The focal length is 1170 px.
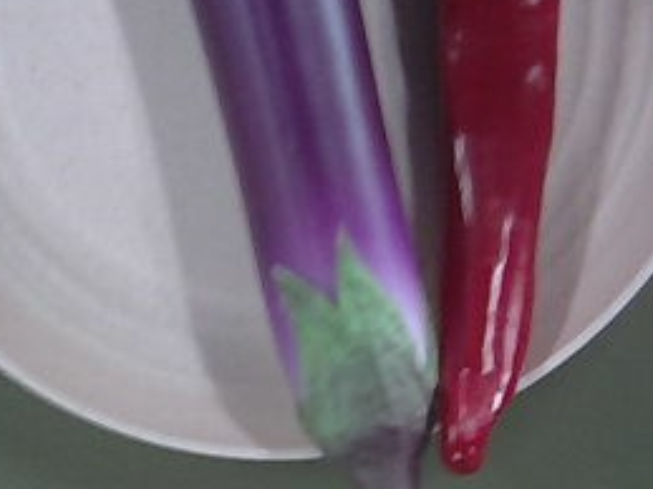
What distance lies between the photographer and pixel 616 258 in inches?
11.73

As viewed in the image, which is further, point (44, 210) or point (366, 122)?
point (44, 210)

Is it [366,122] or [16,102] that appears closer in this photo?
[366,122]

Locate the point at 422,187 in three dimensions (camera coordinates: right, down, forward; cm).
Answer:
(2.5, -1.5, 31.3)

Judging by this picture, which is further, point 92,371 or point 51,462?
point 51,462

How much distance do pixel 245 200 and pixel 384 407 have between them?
62 mm

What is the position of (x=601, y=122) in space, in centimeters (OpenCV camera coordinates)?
(6.9, -3.1, 31.1)

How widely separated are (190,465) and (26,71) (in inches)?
4.60

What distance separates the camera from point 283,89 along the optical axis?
283mm

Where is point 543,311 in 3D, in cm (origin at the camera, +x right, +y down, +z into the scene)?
(5.4, 1.7, 29.9)

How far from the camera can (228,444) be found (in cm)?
29.0

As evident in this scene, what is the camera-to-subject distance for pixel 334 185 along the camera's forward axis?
0.282 m

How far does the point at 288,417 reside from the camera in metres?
0.298

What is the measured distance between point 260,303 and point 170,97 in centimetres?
6.0

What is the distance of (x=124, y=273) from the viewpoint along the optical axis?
314 mm

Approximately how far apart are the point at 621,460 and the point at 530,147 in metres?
0.089

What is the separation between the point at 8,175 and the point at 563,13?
0.151m

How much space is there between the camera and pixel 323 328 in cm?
28.0

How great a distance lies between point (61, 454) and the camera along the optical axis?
0.325 meters

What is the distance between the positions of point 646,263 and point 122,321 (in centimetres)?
13.3

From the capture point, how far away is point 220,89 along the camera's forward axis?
295 mm
